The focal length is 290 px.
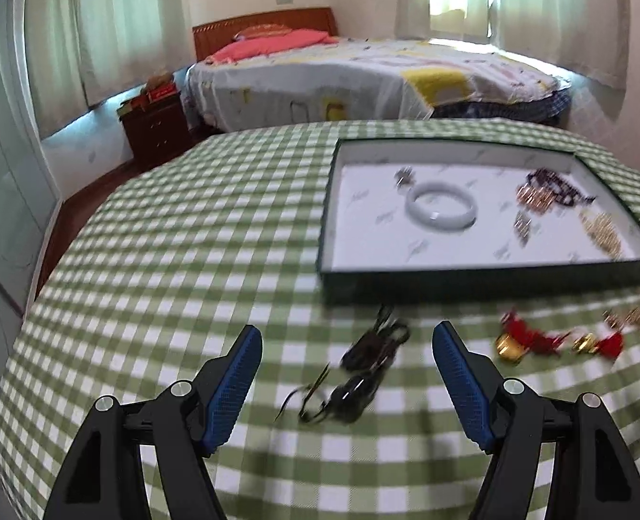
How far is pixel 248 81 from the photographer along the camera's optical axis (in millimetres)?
1011

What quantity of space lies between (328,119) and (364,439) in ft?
2.500

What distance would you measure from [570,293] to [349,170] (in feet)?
0.866

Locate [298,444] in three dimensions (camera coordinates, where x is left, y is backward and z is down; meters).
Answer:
(0.014, -0.134, 0.098)

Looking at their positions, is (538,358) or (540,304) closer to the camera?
(538,358)

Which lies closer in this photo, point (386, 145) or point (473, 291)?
point (473, 291)

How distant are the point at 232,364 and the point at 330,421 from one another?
82mm

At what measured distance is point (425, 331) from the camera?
0.174m

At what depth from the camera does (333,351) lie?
0.174m

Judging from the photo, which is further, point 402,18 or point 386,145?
point 402,18

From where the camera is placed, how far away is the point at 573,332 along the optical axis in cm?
14.5

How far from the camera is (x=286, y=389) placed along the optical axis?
0.159 metres

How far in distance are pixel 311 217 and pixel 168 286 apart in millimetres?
146

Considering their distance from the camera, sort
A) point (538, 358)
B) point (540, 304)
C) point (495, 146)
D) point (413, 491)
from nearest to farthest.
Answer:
1. point (413, 491)
2. point (538, 358)
3. point (540, 304)
4. point (495, 146)

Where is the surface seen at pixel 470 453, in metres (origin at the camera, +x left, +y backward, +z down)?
(-0.076, -0.114, 0.103)

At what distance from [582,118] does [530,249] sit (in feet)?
5.718

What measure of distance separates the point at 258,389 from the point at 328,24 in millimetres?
3071

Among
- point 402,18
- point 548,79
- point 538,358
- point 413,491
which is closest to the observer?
point 413,491

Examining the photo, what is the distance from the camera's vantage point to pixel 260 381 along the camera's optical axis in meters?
0.165

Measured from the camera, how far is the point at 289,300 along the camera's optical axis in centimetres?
20.7

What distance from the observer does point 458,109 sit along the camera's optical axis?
0.593 metres

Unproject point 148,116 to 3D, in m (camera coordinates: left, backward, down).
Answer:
(1.183, -1.558, -0.949)

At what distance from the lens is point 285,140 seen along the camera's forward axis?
1.382ft
